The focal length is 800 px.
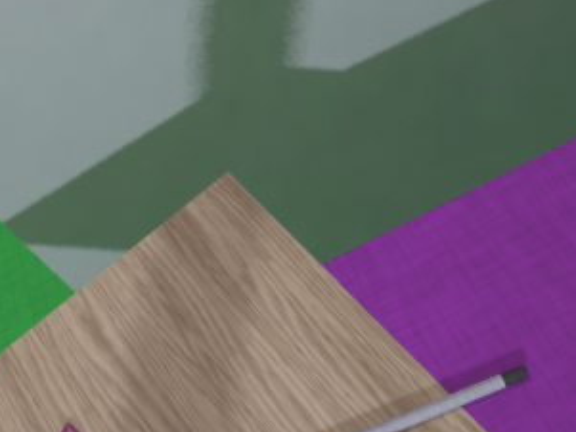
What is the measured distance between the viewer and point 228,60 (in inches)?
29.49

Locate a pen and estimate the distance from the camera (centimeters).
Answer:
[425, 411], 46.6 centimeters

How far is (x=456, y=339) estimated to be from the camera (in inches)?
19.34

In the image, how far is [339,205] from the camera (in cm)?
101.7

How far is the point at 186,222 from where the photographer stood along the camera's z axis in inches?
22.87

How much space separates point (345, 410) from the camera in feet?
1.59
